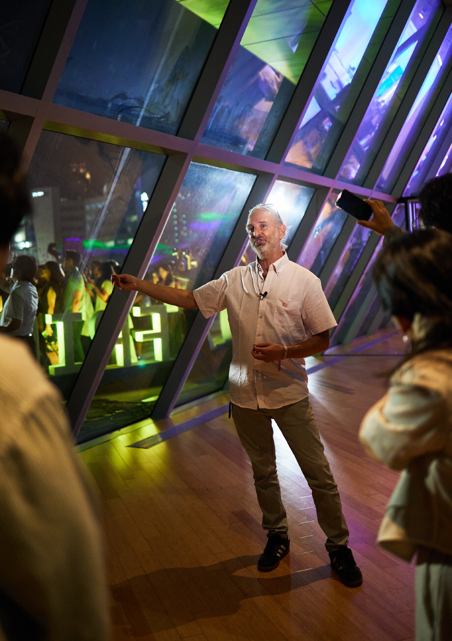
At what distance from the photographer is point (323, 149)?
20.1ft

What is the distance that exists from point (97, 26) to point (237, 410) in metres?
2.61

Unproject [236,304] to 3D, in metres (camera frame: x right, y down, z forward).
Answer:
(0.06, -0.09, 2.67)

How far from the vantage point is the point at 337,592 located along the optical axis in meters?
2.39

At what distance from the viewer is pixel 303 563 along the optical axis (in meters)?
2.62

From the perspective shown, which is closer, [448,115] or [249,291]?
[249,291]

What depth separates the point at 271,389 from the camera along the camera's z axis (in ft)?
8.32

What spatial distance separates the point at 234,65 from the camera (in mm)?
4312

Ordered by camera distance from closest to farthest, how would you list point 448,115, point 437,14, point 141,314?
point 141,314 → point 437,14 → point 448,115

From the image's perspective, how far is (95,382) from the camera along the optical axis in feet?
13.4

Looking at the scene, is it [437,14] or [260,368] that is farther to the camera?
[437,14]

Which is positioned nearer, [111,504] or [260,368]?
[260,368]

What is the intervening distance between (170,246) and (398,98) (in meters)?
4.70

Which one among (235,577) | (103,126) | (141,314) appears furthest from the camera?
(141,314)

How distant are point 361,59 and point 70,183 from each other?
432 cm

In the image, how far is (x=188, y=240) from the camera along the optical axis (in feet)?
16.1

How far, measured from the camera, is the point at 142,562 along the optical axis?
266cm

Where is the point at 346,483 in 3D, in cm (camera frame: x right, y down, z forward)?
(88, 118, 358)

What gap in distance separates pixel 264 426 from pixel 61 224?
7.11ft

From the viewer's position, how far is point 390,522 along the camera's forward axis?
3.73 feet

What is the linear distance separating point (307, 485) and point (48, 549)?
3097 mm

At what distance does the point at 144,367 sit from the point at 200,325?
702 mm

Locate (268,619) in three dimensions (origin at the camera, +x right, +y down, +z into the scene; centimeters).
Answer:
(19, 134, 220)
